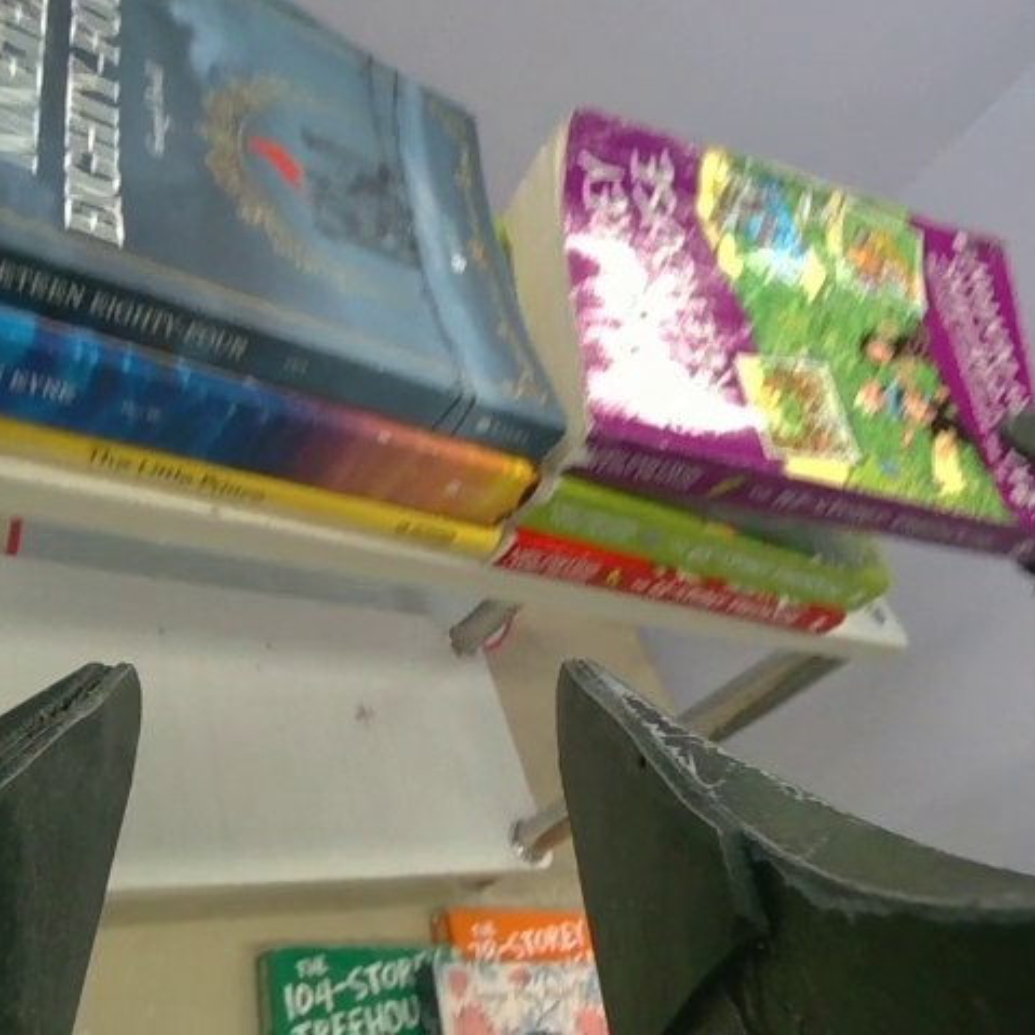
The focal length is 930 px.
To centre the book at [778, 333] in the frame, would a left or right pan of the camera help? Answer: Right
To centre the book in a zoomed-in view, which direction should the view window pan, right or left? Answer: Right
